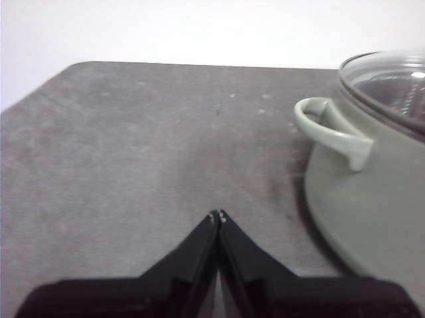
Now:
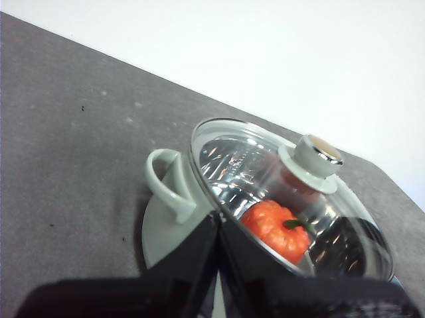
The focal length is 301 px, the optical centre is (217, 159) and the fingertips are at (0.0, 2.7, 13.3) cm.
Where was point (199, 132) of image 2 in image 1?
[347, 73]
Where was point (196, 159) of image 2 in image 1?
[357, 91]
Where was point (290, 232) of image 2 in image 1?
out of view
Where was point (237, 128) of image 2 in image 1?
[394, 64]
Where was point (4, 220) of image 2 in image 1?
[176, 213]
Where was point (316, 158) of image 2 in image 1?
out of view
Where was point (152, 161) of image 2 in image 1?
[301, 110]
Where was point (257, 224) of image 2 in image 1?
out of view
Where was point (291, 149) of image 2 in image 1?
out of view
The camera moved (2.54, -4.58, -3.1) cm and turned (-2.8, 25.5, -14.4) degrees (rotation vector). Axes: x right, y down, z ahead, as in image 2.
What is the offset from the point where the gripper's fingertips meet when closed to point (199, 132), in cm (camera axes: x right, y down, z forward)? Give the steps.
Same point in image 1: (347, 73)
Lens distortion: small
Corrected for the turn = (347, 73) rotated by (2.8, -25.5, 14.4) degrees = (225, 82)
Disparity in y = 82 - 132 = -50 px
Pixels from centre = 82 - 159 = -77 px
Depth = (focal length * move down - pixels from centre * move ahead) / disparity = (301 * (-4.58) - (-77) * (-3.1)) / (-50) = (-1378.58 - 238.7) / (-50) = -1617.28 / (-50) = 32.3 cm
Right of the camera = (x - centre x) * depth / focal length = (199 - 217) * 32.3 / 301 = -1.9 cm
Down from the camera = (y - centre y) * depth / focal length = (132 - 159) * 32.3 / 301 = -2.9 cm
From the fingertips = (right, down, depth) - fingertips = (-1.9, -2.9, 32.3) - (0.0, 2.7, 13.3) = (-1.9, -5.6, 19.0) cm
Between the fingers? no
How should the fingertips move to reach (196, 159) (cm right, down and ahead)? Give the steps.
Same point in image 1: (357, 91)
Lens distortion: small
Corrected for the turn = (357, 91) rotated by (2.8, -25.5, 14.4) degrees = (229, 101)
Disparity in y = 101 - 159 = -58 px
Pixels from centre = 101 - 159 = -58 px
Depth = (focal length * move down - pixels from centre * move ahead) / disparity = (301 * (-4.58) - (-58) * (-3.1)) / (-58) = (-1378.58 - 179.8) / (-58) = -1558.38 / (-58) = 26.9 cm
Right of the camera = (x - centre x) * depth / focal length = (196 - 217) * 26.9 / 301 = -1.9 cm
Down from the camera = (y - centre y) * depth / focal length = (159 - 159) * 26.9 / 301 = 0.0 cm
From the fingertips = (right, down, depth) - fingertips = (-1.9, 0.0, 26.9) - (0.0, 2.7, 13.3) = (-1.9, -2.7, 13.6) cm
Between the fingers? no
